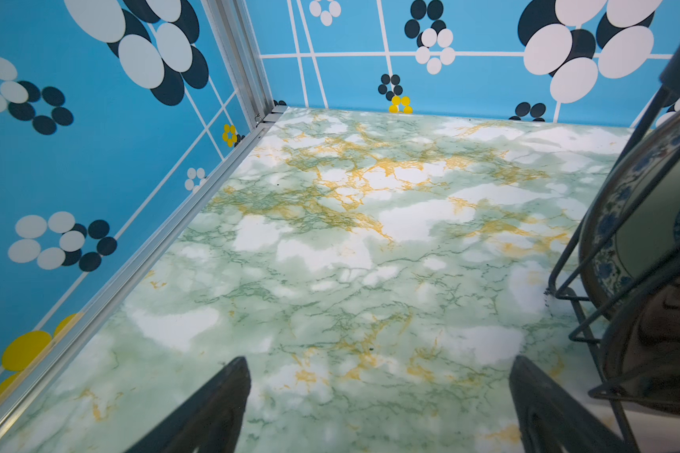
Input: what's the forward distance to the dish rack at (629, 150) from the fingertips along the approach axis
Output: 0.077 m.
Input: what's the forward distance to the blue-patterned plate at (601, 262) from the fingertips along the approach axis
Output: 0.067 m.
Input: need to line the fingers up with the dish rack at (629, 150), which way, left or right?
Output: Right.
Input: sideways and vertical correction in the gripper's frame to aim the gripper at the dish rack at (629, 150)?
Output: Right 0.134 m, up 0.055 m.
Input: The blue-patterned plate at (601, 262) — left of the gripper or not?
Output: No.
